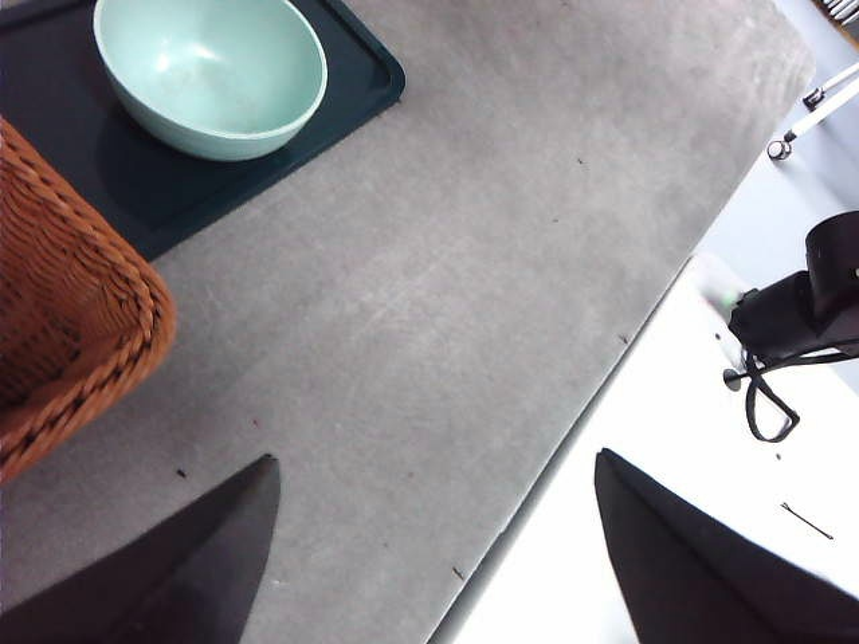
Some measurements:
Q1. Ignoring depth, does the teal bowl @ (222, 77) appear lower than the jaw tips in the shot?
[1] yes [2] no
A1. 2

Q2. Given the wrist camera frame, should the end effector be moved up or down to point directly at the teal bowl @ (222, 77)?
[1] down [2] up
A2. 2

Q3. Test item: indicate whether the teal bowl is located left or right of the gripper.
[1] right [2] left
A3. 2

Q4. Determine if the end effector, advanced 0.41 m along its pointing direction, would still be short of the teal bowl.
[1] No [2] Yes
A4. 1

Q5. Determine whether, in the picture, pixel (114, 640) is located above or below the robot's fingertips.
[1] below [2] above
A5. 1

